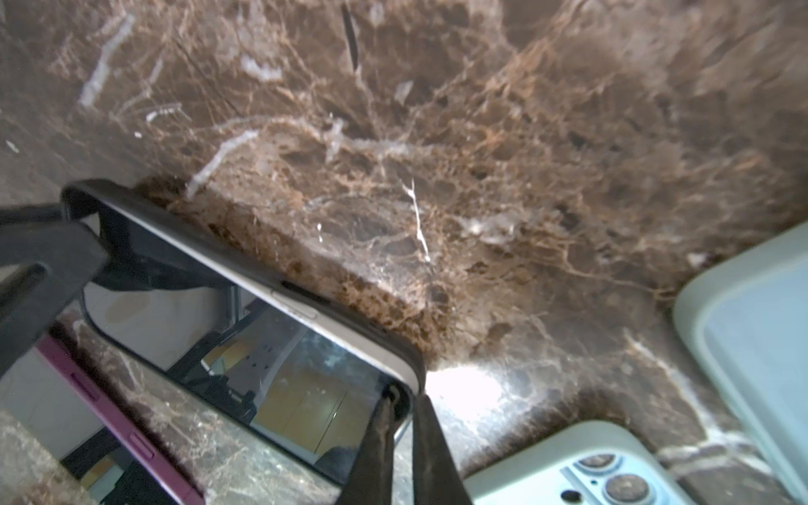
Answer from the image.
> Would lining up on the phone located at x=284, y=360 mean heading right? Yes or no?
No.
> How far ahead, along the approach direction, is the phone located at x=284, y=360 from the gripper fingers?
1.9 cm.
